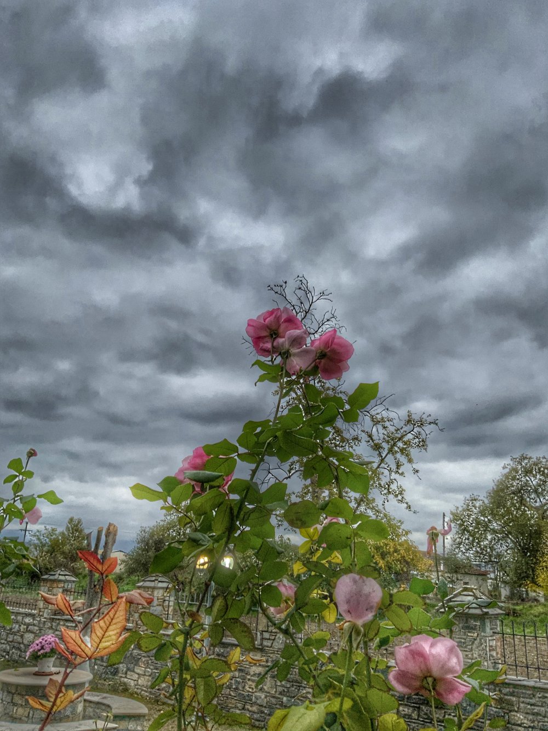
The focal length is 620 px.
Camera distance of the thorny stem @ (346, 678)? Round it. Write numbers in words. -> sixty-two centimetres
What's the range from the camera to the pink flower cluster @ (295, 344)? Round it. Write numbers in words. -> seventy-seven centimetres
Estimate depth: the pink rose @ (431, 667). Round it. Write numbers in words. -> seventy-two centimetres
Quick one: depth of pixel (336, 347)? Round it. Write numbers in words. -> seventy-eight centimetres
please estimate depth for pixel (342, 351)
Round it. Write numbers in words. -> seventy-eight centimetres
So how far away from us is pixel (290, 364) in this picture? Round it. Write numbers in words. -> seventy-seven centimetres
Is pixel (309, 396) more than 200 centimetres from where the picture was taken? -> no
